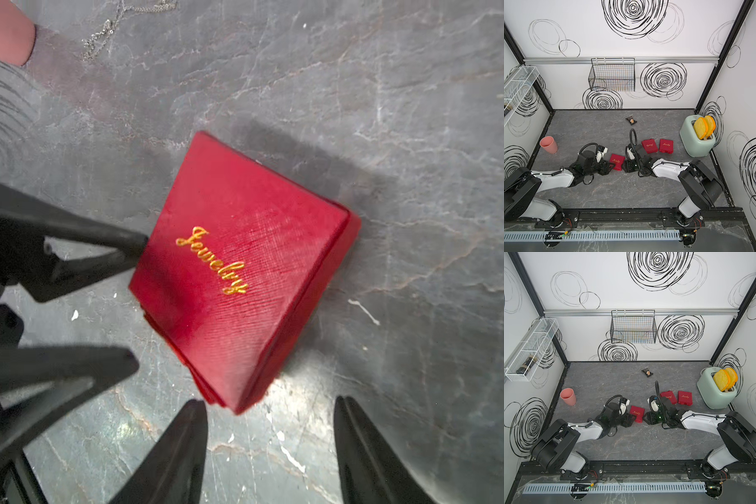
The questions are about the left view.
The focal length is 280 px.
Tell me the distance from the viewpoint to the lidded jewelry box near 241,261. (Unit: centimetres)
11.3 cm.
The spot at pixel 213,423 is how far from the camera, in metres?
0.158 m.
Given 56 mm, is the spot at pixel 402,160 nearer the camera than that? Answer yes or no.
No.
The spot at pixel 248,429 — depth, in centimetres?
14.5 cm.
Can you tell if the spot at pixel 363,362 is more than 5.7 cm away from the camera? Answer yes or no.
Yes.
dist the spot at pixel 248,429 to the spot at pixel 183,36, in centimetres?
23.9 cm.
